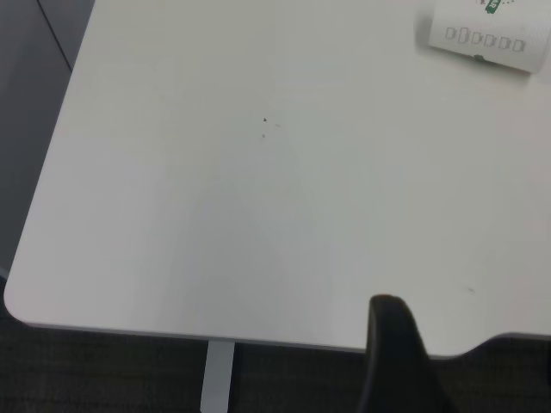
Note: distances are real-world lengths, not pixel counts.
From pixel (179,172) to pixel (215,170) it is 3.7 centimetres.
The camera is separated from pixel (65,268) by 49.5 centimetres.
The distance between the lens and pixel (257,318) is 47.7 centimetres.
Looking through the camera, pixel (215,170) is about 54.1 centimetres away.
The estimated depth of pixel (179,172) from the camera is 53.9 centimetres.
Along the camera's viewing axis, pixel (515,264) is 50.2 centimetres out.
